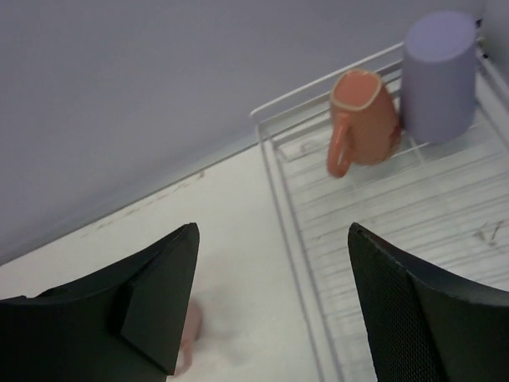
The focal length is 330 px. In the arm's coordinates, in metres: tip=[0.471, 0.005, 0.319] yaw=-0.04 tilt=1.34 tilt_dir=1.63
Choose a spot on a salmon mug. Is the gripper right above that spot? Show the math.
Salmon mug: at (366, 130)
Going straight down, the gripper lands at: (373, 299)
Error right in the picture ≈ 0.032 m (as if seen from straight overhead; perspective puts the point's pixel left of the landing spot)
Error up in the picture ≈ 0.159 m
Picture right, in the arm's axes = (cos(yaw), sin(yaw)) = (cos(-0.04), sin(-0.04)) = (0.999, -0.040)
Picture up, in the arm's axes = (-sin(yaw), cos(yaw)) = (0.040, 0.999)
Move = error right * picture right + error up * picture up = 0.032 * (0.999, -0.040) + 0.159 * (0.040, 0.999) = (0.038, 0.158) m
Target = tip + move = (0.471, 0.005) + (0.038, 0.158) = (0.509, 0.163) m
Distance to move = sqrt(0.038^2 + 0.158^2) = 0.163 m
Lined up (within 0.02 m)? 0.163 >= 0.02, so no
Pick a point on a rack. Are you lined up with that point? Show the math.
Rack: at (452, 202)
Going straight down, the gripper lands at: (373, 299)
Error right in the picture ≈ 0.110 m
Error up in the picture ≈ 0.108 m
Picture right, in the arm's axes = (cos(yaw), sin(yaw)) = (cos(-0.04), sin(-0.04)) = (0.999, -0.040)
Picture up, in the arm's axes = (-sin(yaw), cos(yaw)) = (0.040, 0.999)
Move = error right * picture right + error up * picture up = 0.110 * (0.999, -0.040) + 0.108 * (0.040, 0.999) = (0.114, 0.103) m
Target = tip + move = (0.471, 0.005) + (0.114, 0.103) = (0.585, 0.108) m
Distance to move = sqrt(0.114^2 + 0.103^2) = 0.154 m
Lined up (within 0.02 m)? 0.154 >= 0.02, so no
